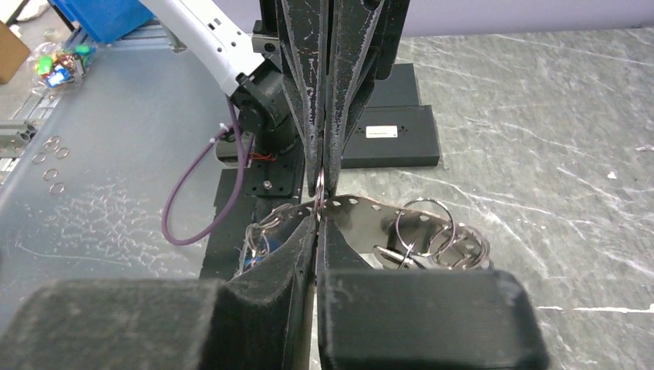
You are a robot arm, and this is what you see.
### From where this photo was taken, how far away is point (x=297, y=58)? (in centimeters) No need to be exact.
It's roughly 13 centimeters from the lens.

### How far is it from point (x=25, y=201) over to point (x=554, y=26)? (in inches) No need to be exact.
Close to 39 inches.

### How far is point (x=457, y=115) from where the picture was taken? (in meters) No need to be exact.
The camera is 0.54 meters from point (x=457, y=115).

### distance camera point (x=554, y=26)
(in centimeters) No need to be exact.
Estimated at 64 centimeters.

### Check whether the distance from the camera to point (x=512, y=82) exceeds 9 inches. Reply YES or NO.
YES

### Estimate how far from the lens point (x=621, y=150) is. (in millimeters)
Approximately 478 millimeters.

